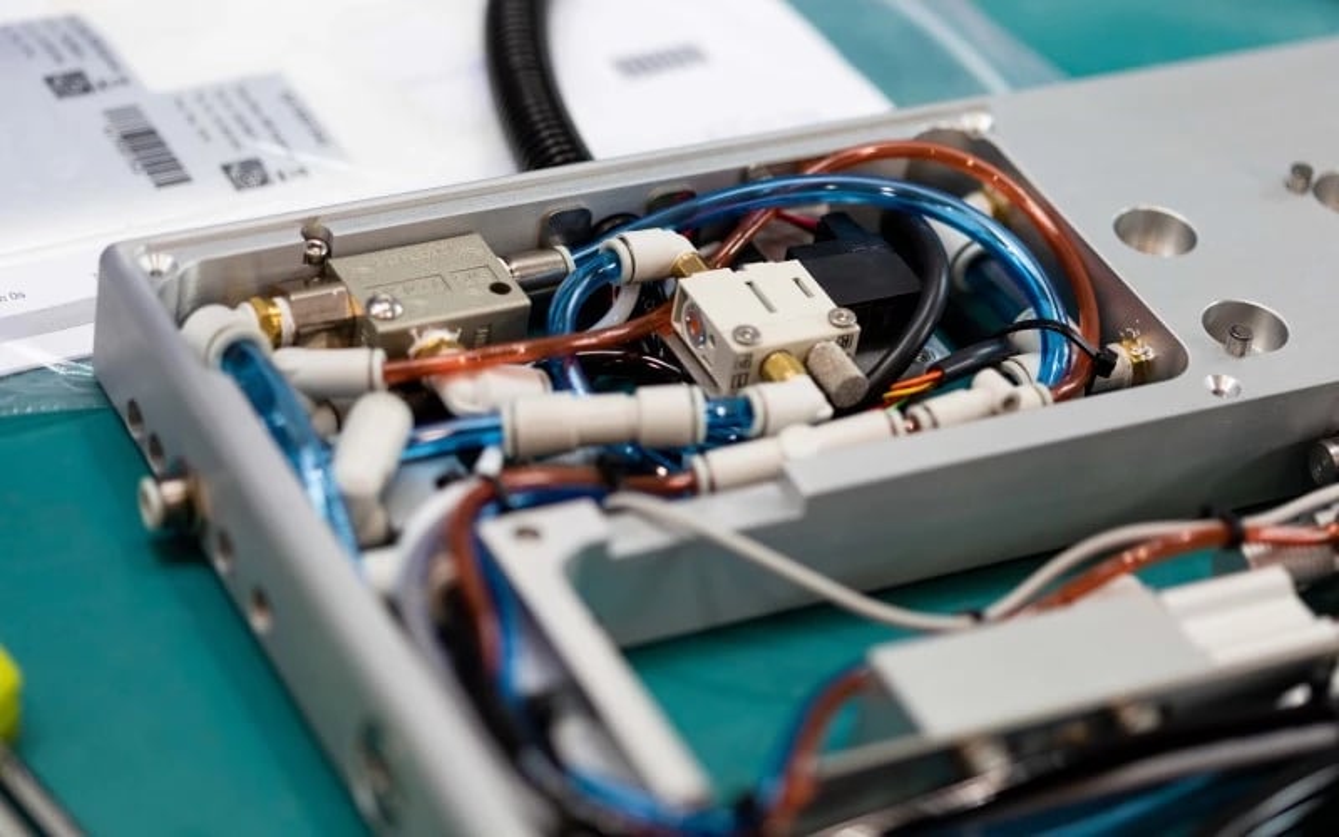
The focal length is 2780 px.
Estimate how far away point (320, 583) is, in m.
0.48
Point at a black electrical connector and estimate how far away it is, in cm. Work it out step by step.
Location: (861, 275)
Endpoints: (819, 220), (906, 325)
Size in the image = sqrt((906 - 819)^2 + (325 - 220)^2) = 136 px
Physical size ≈ 2.8 cm
Depth = focal length * physical size / size in the image = 2780 * 2.8 / 136 = 57.2 cm
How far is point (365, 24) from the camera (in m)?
0.73
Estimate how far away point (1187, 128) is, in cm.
62.7
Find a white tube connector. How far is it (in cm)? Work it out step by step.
Location: (790, 449)
Endpoints: (693, 474), (901, 417)
Size in the image = sqrt((901 - 693)^2 + (474 - 417)^2) = 216 px
Physical size ≈ 4.0 cm
Depth = focal length * physical size / size in the image = 2780 * 4.0 / 216 = 51.5 cm
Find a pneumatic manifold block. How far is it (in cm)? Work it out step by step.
Location: (759, 323)
Endpoints: (673, 323), (859, 325)
Size in the image = sqrt((859 - 673)^2 + (325 - 323)^2) = 186 px
Physical size ≈ 3.7 cm
Depth = focal length * physical size / size in the image = 2780 * 3.7 / 186 = 55.3 cm
